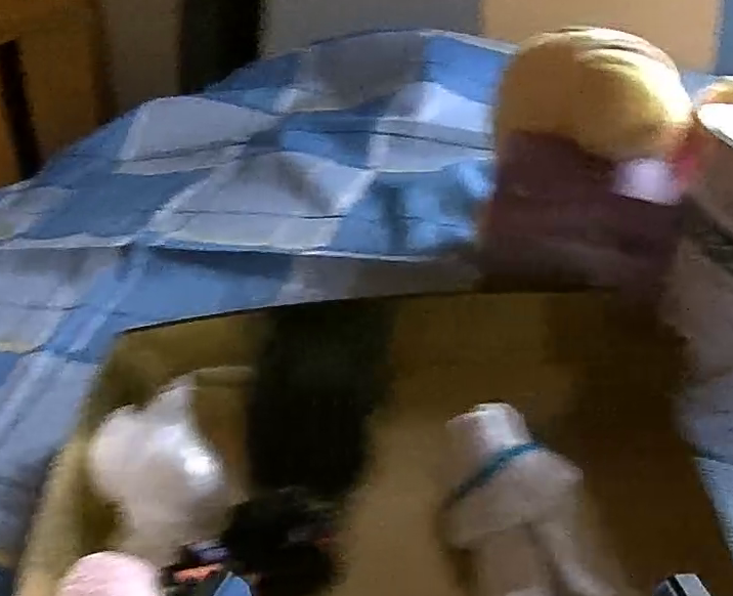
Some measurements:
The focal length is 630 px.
Is pixel (128, 42) or pixel (698, 251) the nearer one? Pixel (698, 251), it seems.
Is pixel (612, 156) or pixel (301, 120) the nearer one? Pixel (612, 156), it seems.
Is pixel (58, 49) or pixel (463, 593) the nearer one? Pixel (463, 593), it seems.
So is pixel (214, 537) further from the camera than 400 mm, would you say? True or false? False.
dist pixel (463, 593) to pixel (698, 251)? (Unit: millimetres) Roughly is fine. 192 mm or so.
Length of the straight line joining pixel (301, 120) and pixel (58, 49)? (Unit: millimetres) Roughly is fine. They're about 809 mm apart.
What is the true 3D distance from pixel (214, 537) to pixel (612, 156)? (Unit: millimetres) Roughly is fine. roughly 267 mm
